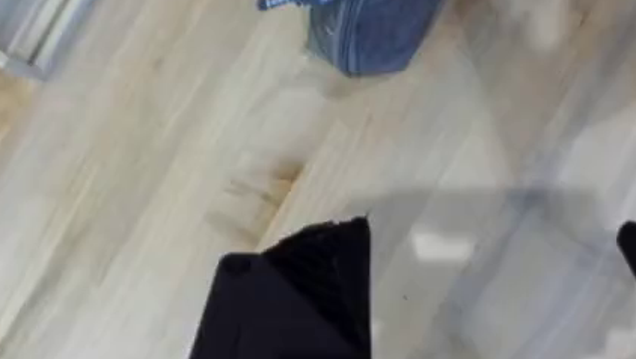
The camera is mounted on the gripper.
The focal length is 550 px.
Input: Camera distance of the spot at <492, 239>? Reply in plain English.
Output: The spot at <492, 239> has a depth from the camera of 37.7 centimeters.
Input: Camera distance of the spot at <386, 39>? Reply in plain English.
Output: The spot at <386, 39> has a depth from the camera of 36.9 centimeters.
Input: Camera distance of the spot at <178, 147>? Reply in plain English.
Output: The spot at <178, 147> has a depth from the camera of 43.9 centimeters.
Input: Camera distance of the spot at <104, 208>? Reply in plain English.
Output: The spot at <104, 208> has a depth from the camera of 44.6 centimeters.
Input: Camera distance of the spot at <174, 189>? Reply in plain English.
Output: The spot at <174, 189> has a depth from the camera of 43.6 centimeters.
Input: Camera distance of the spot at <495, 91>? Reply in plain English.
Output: The spot at <495, 91> has a depth from the camera of 38.9 centimeters.
